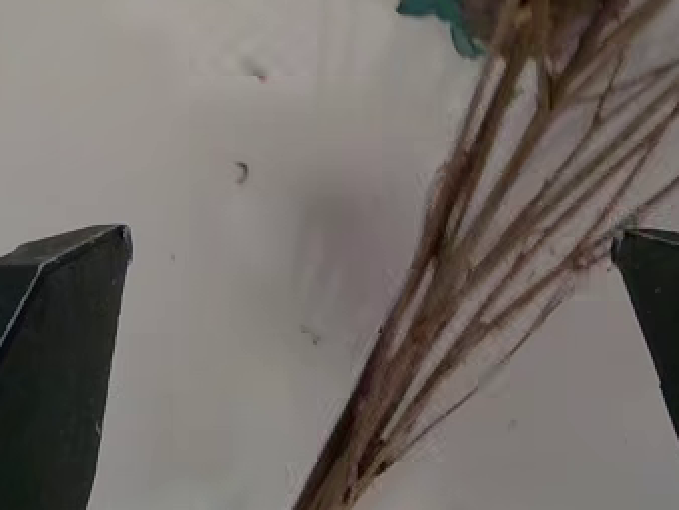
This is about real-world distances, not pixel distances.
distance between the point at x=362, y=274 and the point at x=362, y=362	2 cm.
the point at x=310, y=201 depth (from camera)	17 cm.
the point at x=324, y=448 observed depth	16 cm.
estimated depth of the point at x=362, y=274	17 cm.
